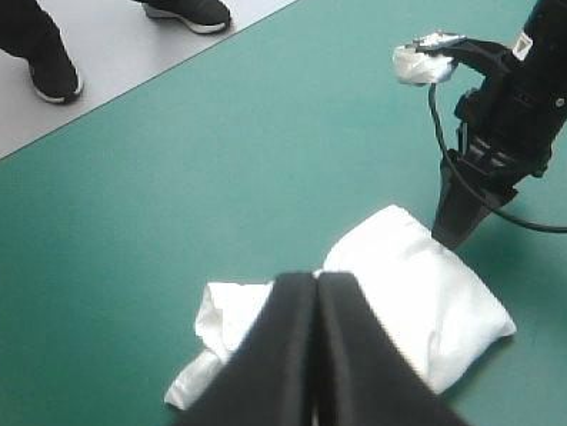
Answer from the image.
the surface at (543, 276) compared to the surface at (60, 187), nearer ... surface at (543, 276)
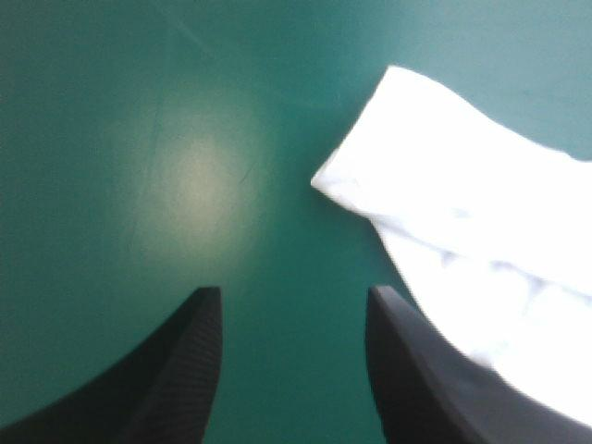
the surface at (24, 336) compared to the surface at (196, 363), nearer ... surface at (196, 363)
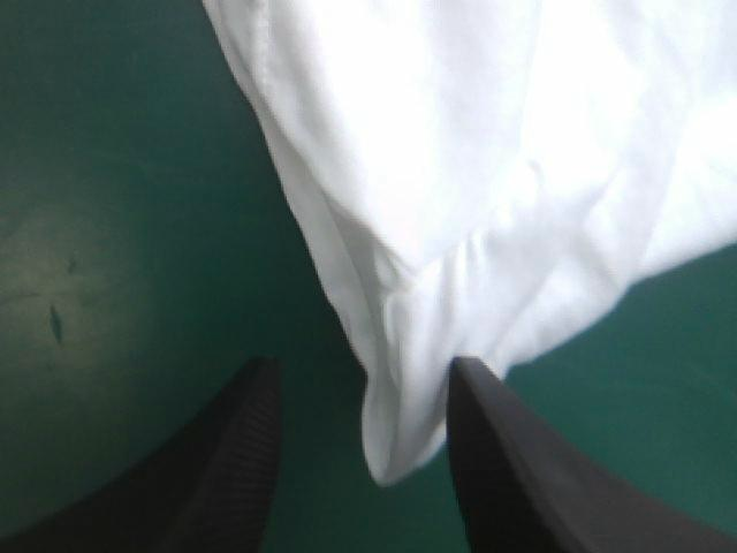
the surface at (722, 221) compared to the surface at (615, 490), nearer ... surface at (615, 490)
